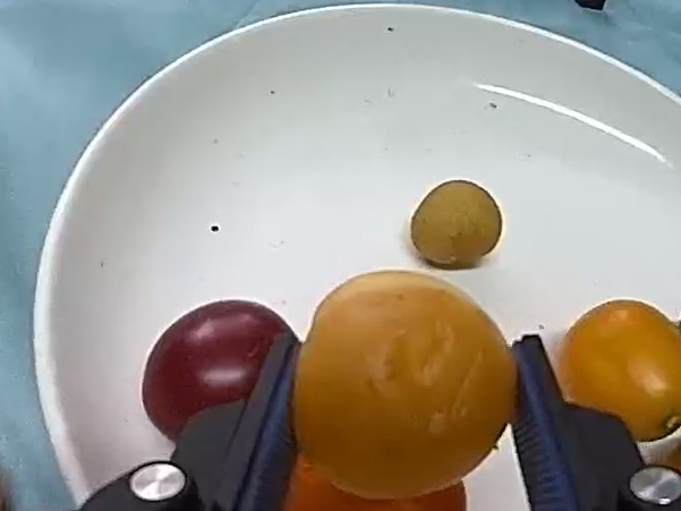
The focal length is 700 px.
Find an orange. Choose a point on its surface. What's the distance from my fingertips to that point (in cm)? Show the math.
Where the fingertips would meet: at (402, 356), depth ≈ 13.1 cm
Orange: at (406, 374), depth ≈ 9.7 cm
Ahead = object depth − fingertip depth = 9.7 − 13.1 = -3.4 cm
Right of the fingertips ≈ 0.1 cm
Down from the fingertips ≈ -0.6 cm
Straight-line distance = √(ahead² + right² + down²) = √((-3.4)² + 0.1² + (-0.6)²) = 3.5 cm
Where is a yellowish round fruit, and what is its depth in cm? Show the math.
Pixel: (457, 226)
Opposite edges: (423, 259), (489, 193)
Size in the image = √((489 − 423)² + (259 − 193)²) = 93 px
Real size ≈ 2.8 cm
Distance = focal length × real size / size in the image = 700 × 2.8 / 93 = 21.1 cm
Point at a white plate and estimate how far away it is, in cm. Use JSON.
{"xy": [267, 169], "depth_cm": 22.9}
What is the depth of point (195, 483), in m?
0.077
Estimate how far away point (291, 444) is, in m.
0.099
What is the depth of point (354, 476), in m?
0.100
